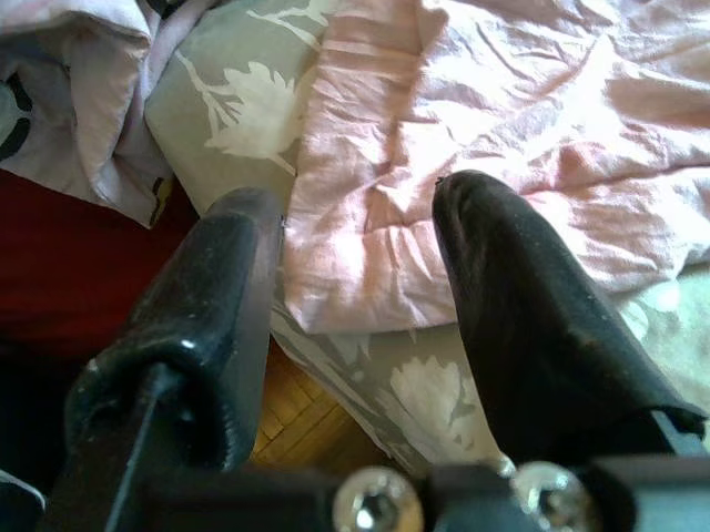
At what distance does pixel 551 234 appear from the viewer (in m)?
0.069

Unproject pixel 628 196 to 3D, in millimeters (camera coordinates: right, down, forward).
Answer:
(115, -27, 179)

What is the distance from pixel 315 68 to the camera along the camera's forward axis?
0.233 meters

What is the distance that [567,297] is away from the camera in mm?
60

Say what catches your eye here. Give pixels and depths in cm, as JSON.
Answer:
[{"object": "pink cartoon-print blanket", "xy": [521, 145], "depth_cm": 19.4}]

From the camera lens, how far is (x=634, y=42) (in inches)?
7.81

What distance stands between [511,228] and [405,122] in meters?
0.150

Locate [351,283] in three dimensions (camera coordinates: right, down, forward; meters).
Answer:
(0.001, 0.009, 0.192)

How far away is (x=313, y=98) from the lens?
228 millimetres

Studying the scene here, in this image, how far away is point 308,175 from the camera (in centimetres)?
21.8

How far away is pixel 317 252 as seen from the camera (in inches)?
7.94

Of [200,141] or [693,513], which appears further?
[200,141]

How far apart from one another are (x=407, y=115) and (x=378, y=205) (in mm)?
46

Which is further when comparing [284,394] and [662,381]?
[284,394]

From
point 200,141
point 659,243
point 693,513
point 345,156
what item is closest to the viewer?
point 693,513

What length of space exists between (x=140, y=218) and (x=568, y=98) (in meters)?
0.313

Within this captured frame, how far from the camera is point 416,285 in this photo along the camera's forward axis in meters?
0.184

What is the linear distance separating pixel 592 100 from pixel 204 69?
0.215 meters
